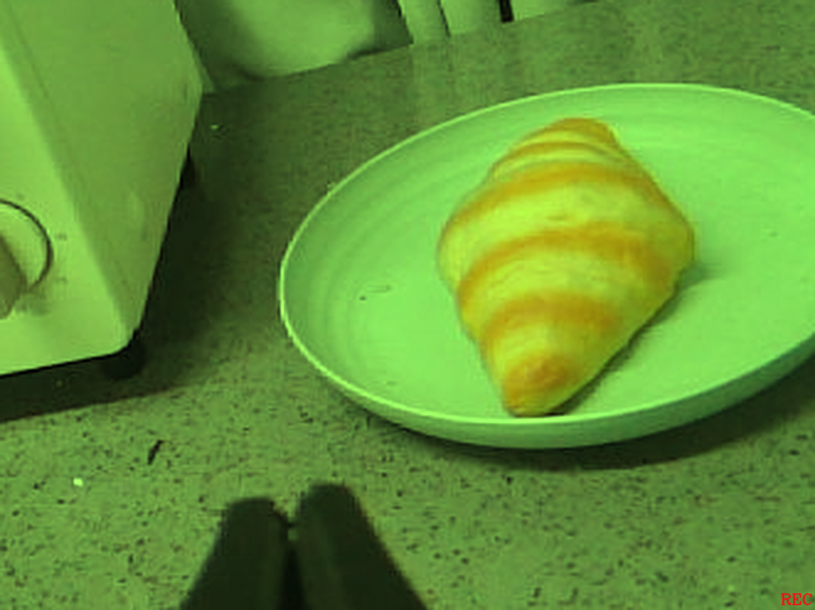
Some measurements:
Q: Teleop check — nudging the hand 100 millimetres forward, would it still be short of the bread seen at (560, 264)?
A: Yes.
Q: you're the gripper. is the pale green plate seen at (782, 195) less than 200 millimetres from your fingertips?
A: No.
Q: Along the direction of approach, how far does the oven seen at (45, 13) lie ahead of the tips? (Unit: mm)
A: Approx. 307 millimetres.
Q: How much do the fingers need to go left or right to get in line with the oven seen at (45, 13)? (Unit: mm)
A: Left: 80 millimetres.
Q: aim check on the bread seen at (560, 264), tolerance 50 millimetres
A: No.
